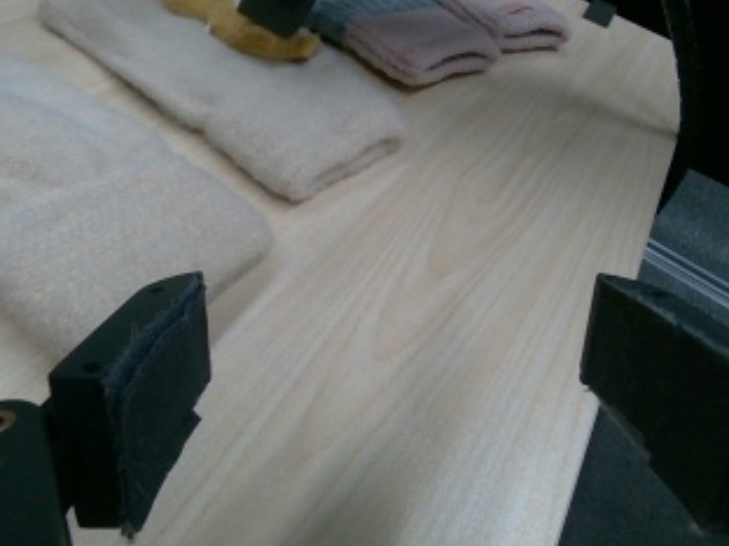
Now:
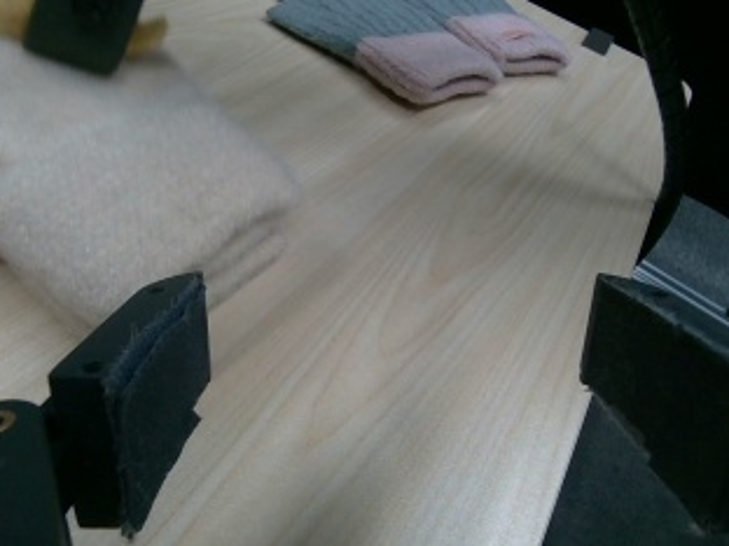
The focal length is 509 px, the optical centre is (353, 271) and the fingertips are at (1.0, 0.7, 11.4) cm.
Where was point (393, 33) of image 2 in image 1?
[384, 11]
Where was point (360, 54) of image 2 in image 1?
[349, 35]
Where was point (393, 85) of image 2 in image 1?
[385, 66]
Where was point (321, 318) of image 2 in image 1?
[312, 320]
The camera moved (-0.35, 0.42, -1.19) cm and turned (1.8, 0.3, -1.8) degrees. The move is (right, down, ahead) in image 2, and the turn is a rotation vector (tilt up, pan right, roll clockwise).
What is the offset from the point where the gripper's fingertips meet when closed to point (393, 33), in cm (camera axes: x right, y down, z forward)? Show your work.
Same point in image 1: (384, 11)
Lens distortion: small
Without the rotation = (384, 11) rotated by (-1.8, -0.3, 1.8) degrees = (389, 32)
Shift in x = 389 - 393 = -4 px, too small to triangulate
Estimated depth: about 29.9 cm
Right of the camera = (x - centre x) * depth / focal length = (393 - 353) * 29.9 / 509 = 2.3 cm
Down from the camera = (y - centre y) * depth / focal length = (33 - 271) * 29.9 / 509 = -14.0 cm
Offset = (right, down, depth) - fingertips = (2.3, -14.0, 29.9) - (1.0, 0.7, 11.4) = (1.3, -14.7, 18.5) cm
Would closing now pinch that exact spot? no
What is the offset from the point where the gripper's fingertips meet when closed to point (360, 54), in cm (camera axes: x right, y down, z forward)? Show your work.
Same point in image 1: (349, 35)
Lens distortion: small
Without the rotation = (349, 35) rotated by (-1.8, -0.3, 1.8) degrees = (353, 54)
Shift in x = 353 - 360 = -7 px, too small to triangulate
Estimated depth: about 27.4 cm
Right of the camera = (x - centre x) * depth / focal length = (360 - 353) * 27.4 / 509 = 0.4 cm
Down from the camera = (y - centre y) * depth / focal length = (54 - 271) * 27.4 / 509 = -11.7 cm
Offset = (right, down, depth) - fingertips = (0.4, -11.7, 27.4) - (1.0, 0.7, 11.4) = (-0.6, -12.4, 16.0) cm
Would closing now pinch that exact spot? no
